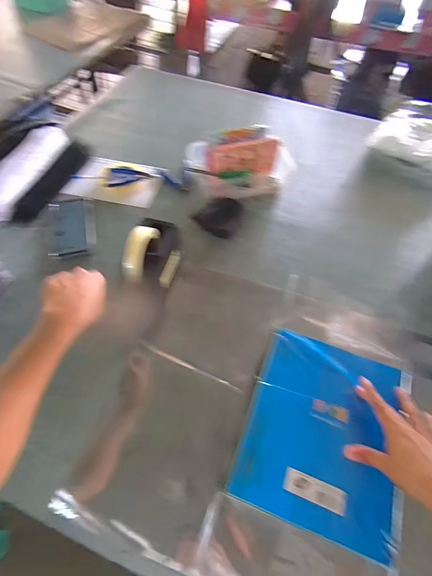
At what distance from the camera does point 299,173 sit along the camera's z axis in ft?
2.96

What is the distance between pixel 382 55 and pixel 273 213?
211.2 centimetres

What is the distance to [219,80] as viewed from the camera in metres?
2.26

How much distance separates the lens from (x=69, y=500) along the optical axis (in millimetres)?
415

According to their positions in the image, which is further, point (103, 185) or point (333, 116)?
point (333, 116)

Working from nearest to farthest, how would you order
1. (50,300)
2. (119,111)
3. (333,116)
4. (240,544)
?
(50,300), (240,544), (333,116), (119,111)

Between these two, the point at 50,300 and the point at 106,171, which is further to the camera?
the point at 106,171

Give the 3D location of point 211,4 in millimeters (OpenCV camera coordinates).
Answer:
(-26, -1657, 1857)

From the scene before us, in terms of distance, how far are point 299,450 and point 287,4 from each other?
2075mm

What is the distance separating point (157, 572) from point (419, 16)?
109.53 inches

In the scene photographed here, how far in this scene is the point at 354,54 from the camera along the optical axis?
84.52 inches

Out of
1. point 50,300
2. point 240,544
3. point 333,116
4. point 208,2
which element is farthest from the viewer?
point 208,2

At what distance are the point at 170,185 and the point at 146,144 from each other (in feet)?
1.55

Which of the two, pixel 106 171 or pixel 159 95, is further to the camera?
pixel 159 95

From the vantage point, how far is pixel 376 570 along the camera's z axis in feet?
1.16

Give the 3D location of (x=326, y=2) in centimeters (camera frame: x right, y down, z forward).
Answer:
(61.3, -158.8, 177.8)

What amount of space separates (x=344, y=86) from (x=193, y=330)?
2.23 meters

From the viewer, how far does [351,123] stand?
0.95m

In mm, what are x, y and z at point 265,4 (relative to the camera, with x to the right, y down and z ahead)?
(262, -1514, 1704)

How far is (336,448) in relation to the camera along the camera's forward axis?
0.42 metres

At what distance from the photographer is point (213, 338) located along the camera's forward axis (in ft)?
2.02

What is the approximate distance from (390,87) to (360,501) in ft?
8.23

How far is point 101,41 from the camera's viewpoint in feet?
6.82
